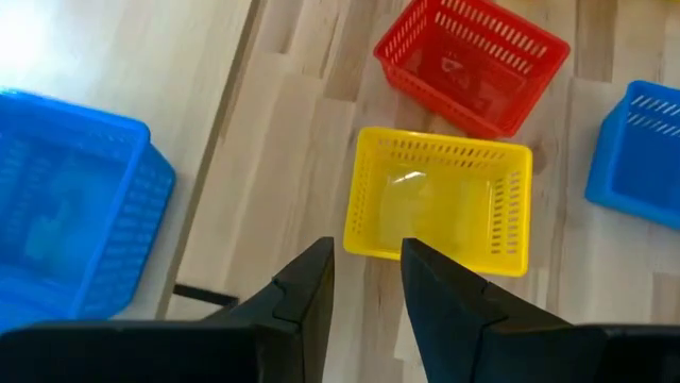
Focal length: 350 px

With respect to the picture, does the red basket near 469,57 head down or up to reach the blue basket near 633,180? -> down
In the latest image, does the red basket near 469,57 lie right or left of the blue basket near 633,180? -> left
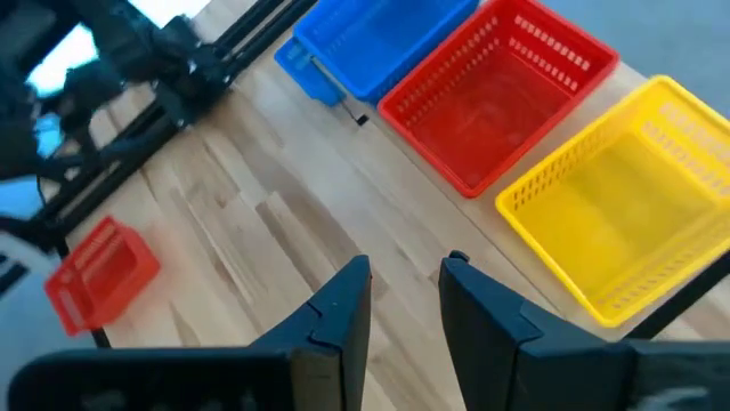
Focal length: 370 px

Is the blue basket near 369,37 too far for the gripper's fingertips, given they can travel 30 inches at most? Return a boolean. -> false
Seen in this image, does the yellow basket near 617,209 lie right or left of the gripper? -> right
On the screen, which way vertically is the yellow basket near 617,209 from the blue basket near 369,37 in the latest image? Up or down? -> down
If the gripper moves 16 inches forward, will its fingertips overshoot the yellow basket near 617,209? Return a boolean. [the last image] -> true
